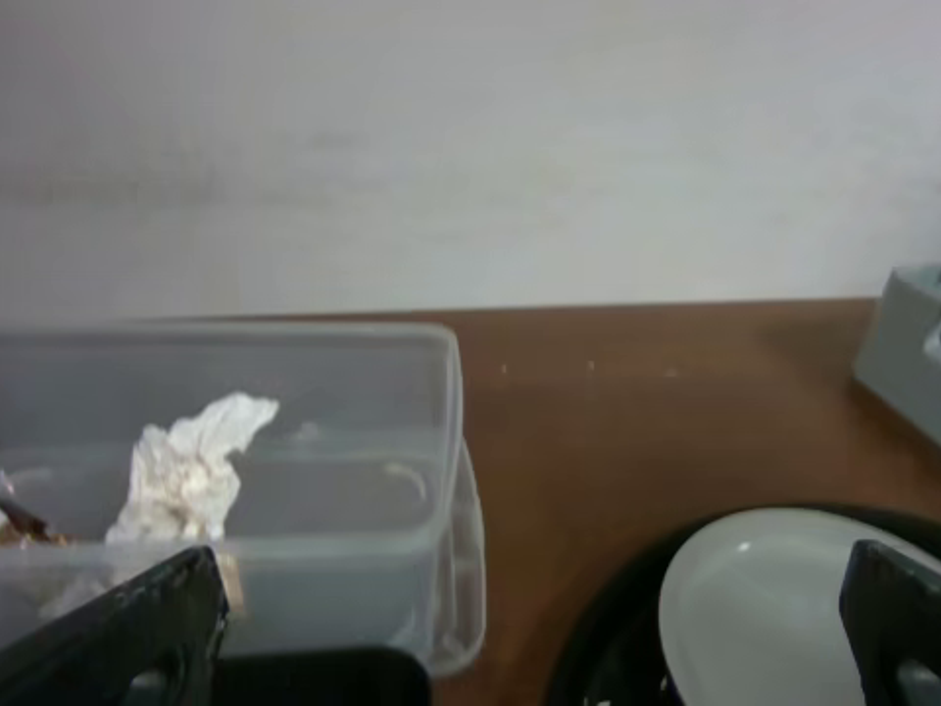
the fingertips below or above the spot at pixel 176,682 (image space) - above
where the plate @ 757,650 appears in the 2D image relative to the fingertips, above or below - below
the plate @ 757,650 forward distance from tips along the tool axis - 0.157 metres
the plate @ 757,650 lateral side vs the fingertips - right
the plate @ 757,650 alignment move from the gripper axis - right by 0.114 metres / down by 0.210 metres
